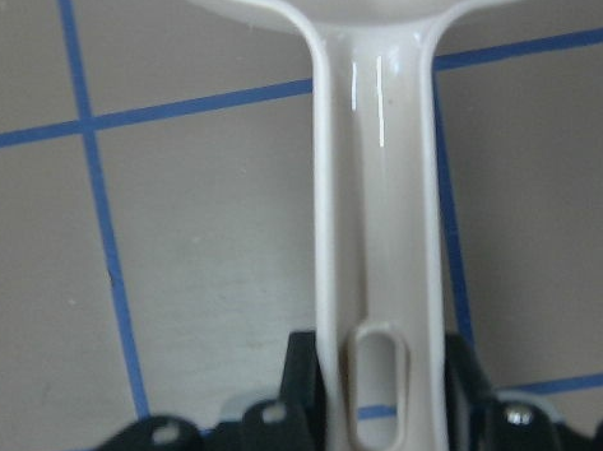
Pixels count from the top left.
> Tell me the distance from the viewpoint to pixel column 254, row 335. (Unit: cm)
41.8 centimeters
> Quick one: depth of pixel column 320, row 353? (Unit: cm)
14.2 centimeters
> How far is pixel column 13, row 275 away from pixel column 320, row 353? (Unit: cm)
36.2 centimeters
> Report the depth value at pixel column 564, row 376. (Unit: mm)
404 millimeters
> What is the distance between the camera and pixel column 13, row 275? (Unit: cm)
43.6 centimeters
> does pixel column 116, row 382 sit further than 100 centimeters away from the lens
no
